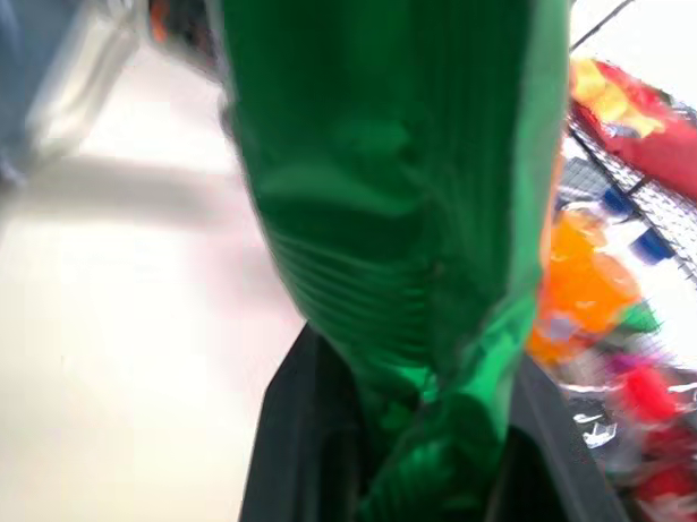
Q: Depth estimate for the surface at x=375, y=447, please.
a) 42 mm
b) 102 mm
c) 158 mm
d) 66 mm
A: d
Q: Depth estimate for the surface at x=391, y=401, please.
a) 138 mm
b) 31 mm
c) 65 mm
A: c
Q: Depth estimate for the surface at x=637, y=110, please.
a) 204 mm
b) 289 mm
A: b
Q: Depth estimate for the surface at x=53, y=159, please.
a) 634 mm
b) 349 mm
c) 1153 mm
d) 192 mm
A: b
Q: Depth estimate for the surface at x=547, y=385, please.
a) 106 mm
b) 71 mm
A: b
